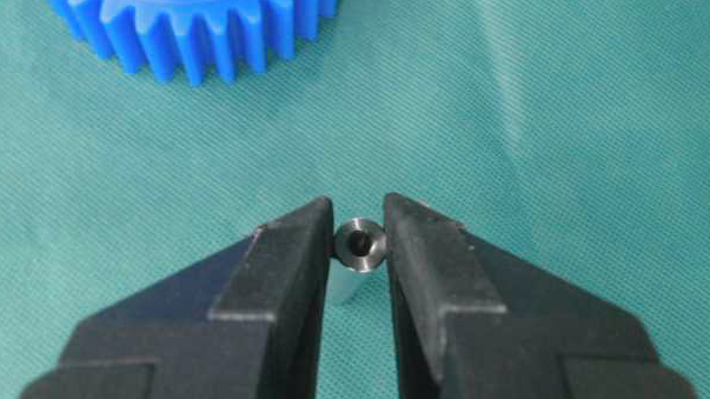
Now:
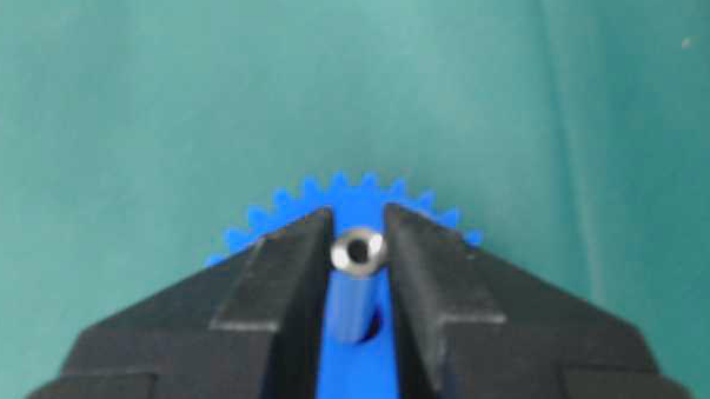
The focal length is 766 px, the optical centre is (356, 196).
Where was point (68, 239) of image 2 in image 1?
out of view
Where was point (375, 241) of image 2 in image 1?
moved
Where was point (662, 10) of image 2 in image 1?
out of view
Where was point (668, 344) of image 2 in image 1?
out of view
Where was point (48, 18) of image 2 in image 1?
out of view
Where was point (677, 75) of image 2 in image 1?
out of view
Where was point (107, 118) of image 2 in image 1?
out of view
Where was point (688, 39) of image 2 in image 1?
out of view
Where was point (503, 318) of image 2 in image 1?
on the gripper
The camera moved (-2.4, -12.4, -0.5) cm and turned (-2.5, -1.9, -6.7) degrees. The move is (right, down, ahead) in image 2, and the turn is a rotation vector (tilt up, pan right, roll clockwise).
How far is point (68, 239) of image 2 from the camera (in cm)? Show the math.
Match in image 1: out of view, so can't triangulate
Estimated depth ~ 22.5 cm
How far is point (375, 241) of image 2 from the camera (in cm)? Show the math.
Match in image 1: it moved, so can't triangulate
Estimated depth ~ 16.4 cm
